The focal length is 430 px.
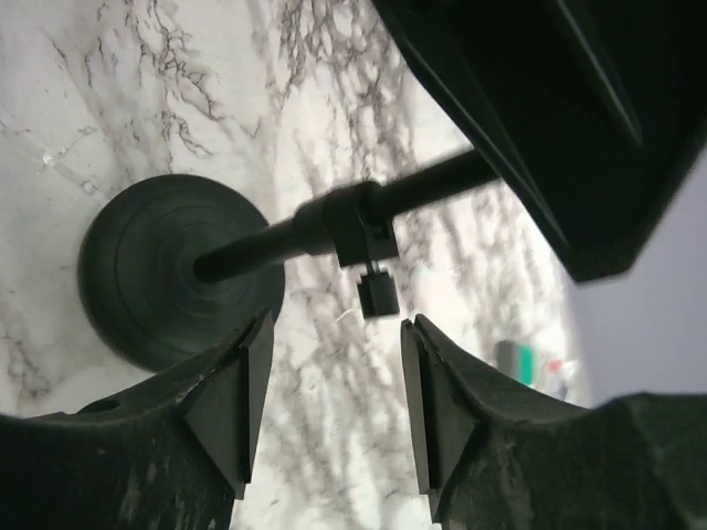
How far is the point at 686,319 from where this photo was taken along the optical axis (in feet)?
1.754

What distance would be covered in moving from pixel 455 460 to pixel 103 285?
0.192 m

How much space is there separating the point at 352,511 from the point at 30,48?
13.05 inches

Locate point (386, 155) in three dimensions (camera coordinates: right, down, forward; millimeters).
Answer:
(26, -100, 382)

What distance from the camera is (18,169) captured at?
198 millimetres

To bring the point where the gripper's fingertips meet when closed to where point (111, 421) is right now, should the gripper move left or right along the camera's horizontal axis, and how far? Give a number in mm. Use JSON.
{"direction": "left", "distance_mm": 31}

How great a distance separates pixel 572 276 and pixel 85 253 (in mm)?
210

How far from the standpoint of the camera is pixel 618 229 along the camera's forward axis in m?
0.091

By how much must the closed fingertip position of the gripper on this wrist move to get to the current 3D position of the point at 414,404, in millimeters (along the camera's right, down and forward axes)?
(23, 20, -24)

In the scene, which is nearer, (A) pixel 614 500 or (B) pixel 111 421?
(A) pixel 614 500

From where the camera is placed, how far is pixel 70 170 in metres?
0.212

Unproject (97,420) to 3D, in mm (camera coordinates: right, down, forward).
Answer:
(-39, 23, 64)

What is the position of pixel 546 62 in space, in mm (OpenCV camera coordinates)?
(35, -38, 79)

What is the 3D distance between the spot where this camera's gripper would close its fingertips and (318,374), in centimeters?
16.0

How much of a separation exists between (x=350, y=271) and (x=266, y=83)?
14.7cm

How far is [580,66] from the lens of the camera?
0.076m

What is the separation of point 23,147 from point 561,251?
0.763 ft

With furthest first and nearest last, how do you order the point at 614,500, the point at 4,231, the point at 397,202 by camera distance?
1. the point at 4,231
2. the point at 397,202
3. the point at 614,500

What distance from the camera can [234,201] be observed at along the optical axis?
26.1cm

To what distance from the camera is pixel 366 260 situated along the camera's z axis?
0.445 feet

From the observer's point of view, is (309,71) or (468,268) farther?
(468,268)

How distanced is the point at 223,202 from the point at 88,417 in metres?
0.201

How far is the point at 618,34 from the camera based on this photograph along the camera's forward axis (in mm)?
72

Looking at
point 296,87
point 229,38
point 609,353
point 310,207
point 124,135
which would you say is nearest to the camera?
point 310,207

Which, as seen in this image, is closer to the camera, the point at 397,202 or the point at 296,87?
the point at 397,202

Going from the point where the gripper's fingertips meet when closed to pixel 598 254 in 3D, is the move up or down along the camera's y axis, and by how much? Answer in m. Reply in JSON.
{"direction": "up", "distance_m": 0.023}

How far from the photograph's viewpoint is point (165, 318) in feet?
0.724
